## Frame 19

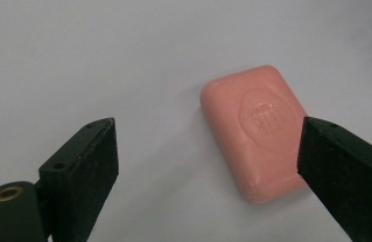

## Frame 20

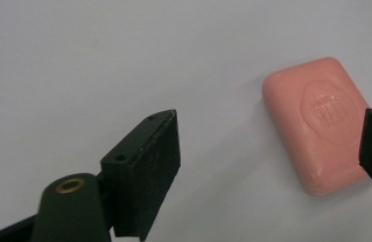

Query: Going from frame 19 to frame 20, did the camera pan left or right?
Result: Left.
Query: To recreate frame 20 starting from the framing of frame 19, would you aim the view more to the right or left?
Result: Left.
